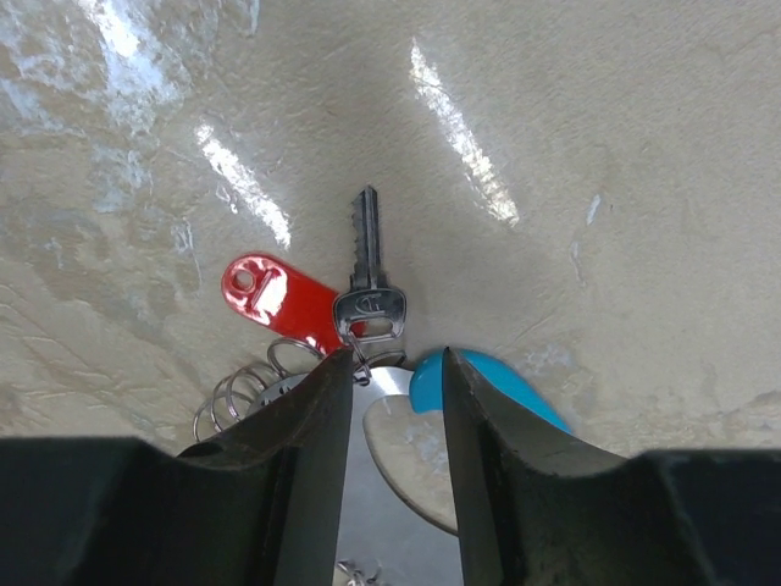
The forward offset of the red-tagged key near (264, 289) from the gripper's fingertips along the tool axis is 2.0 centimeters.
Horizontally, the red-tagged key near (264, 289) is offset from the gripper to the left.
